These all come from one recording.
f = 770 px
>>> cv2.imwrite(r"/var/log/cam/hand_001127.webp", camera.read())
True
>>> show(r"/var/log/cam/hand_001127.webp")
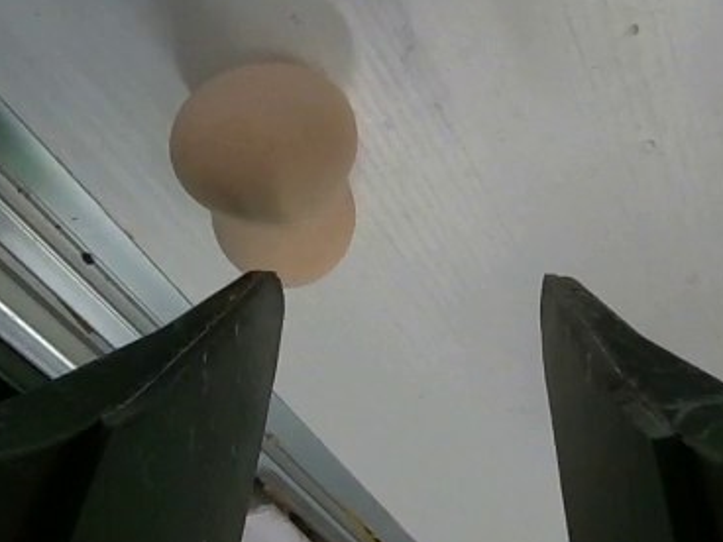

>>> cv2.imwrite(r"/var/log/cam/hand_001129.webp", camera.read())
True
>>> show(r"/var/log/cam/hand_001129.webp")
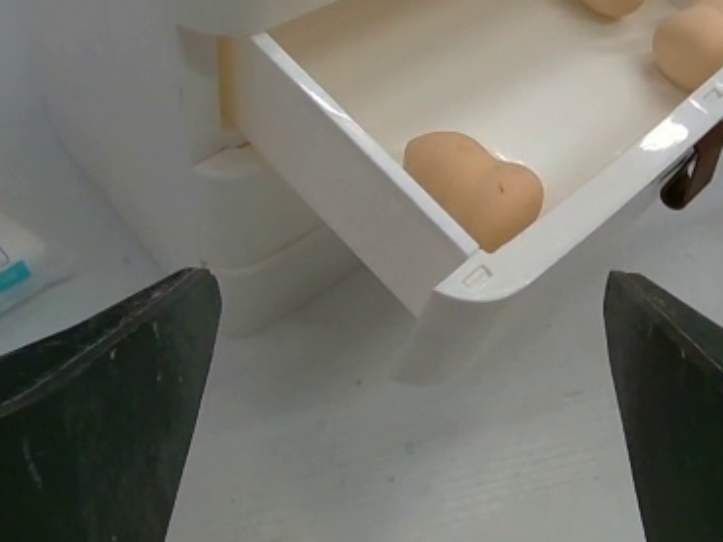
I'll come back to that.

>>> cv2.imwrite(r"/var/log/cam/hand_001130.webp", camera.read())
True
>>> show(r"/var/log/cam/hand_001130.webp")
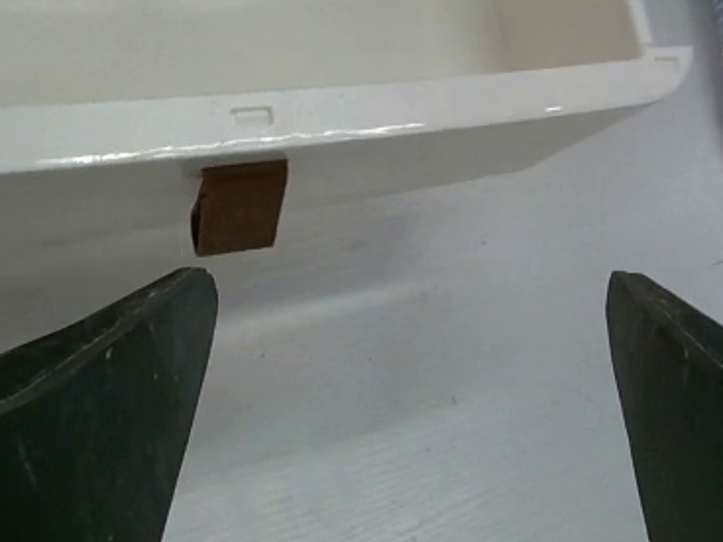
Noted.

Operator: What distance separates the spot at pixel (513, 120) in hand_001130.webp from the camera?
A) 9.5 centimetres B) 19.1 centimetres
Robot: B
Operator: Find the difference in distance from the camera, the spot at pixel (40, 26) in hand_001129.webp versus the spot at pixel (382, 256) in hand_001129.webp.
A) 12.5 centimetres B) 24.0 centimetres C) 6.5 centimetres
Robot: A
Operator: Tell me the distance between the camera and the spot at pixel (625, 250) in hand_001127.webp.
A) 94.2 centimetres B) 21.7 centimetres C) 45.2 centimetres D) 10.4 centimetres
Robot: B
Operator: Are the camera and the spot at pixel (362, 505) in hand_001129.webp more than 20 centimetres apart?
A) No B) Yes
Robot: B
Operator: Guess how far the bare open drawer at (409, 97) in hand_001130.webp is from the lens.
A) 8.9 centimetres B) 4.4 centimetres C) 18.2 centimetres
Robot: C
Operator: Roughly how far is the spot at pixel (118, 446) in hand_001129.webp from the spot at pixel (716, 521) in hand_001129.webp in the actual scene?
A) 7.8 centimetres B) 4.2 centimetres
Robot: A
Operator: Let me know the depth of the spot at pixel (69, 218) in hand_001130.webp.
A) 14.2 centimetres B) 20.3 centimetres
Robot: B
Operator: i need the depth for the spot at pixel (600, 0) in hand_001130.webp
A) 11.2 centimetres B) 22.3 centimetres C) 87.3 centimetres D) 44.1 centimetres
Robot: B
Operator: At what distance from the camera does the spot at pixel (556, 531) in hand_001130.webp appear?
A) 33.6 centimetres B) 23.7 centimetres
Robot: A
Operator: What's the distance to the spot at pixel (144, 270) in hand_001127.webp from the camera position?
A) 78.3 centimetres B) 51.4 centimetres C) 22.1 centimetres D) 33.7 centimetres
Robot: C
